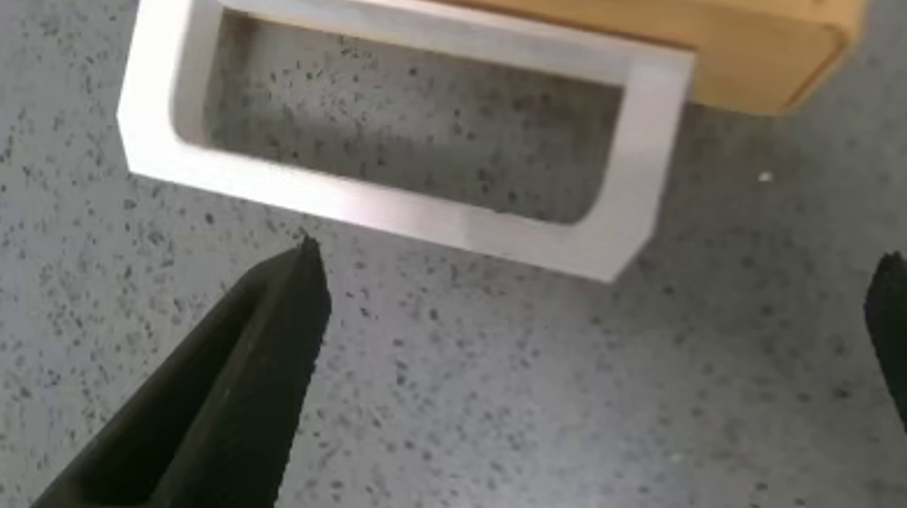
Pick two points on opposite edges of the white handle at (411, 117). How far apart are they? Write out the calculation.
Actual span ≈ 14.3 cm
Endpoints: (129, 59), (667, 170)
Apparent span = √((667 - 129)² + (170 - 59)²) = 549 px
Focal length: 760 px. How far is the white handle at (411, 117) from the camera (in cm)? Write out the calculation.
Depth = focal length · actual span / apparent span = 760 · 14.3 / 549 = 19.8 cm
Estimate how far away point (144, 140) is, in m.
0.197
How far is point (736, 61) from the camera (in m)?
0.174
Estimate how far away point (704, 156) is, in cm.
22.5
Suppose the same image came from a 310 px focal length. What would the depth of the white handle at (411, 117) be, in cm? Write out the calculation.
Depth = focal length · actual span / apparent span = 310 · 14.3 / 549 = 8.1 cm
